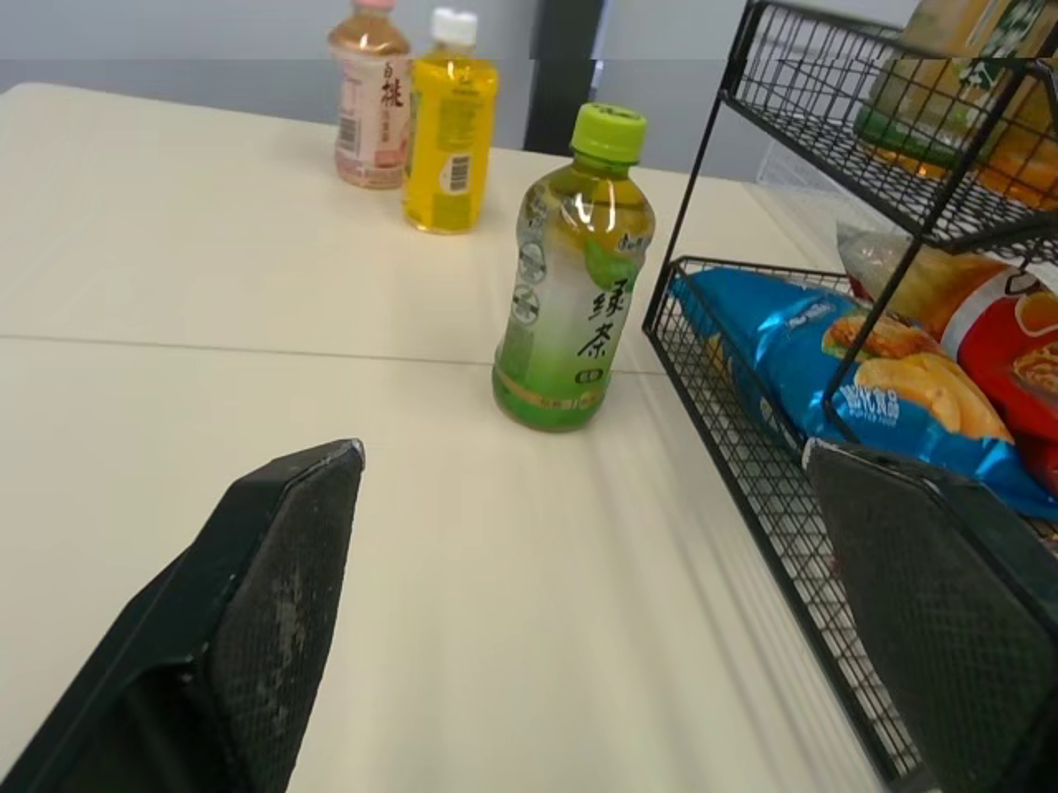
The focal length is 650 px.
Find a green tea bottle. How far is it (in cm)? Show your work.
Position in the image: (571, 281)
Edge pixels: (526, 423), (621, 108)
Apparent size = √((621 − 526)² + (423 − 108)²) = 329 px
True size ≈ 15.3 cm
Distance from the camera = focal length × true size ÷ apparent size = 650 × 15.3 ÷ 329 = 30.2 cm
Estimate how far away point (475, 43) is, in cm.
42.9
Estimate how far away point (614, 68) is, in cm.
80.2
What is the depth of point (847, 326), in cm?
30.3
